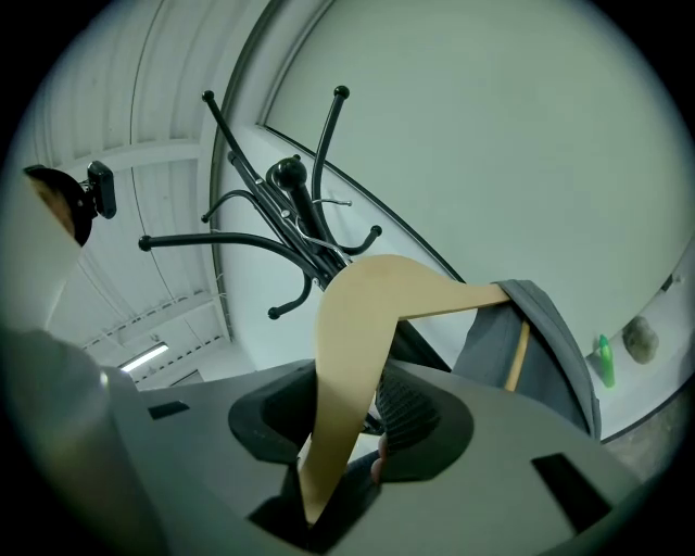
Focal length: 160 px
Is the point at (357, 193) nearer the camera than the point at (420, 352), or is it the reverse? The point at (420, 352).
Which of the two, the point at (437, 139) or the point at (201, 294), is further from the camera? The point at (201, 294) is more distant.
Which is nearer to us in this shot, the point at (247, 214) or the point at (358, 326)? I'd say the point at (358, 326).
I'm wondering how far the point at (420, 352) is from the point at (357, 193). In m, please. Estimated: 0.552 m.
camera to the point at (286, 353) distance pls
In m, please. 1.301 m or so.
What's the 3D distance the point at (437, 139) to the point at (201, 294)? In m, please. Roughly 2.951 m in a straight line.
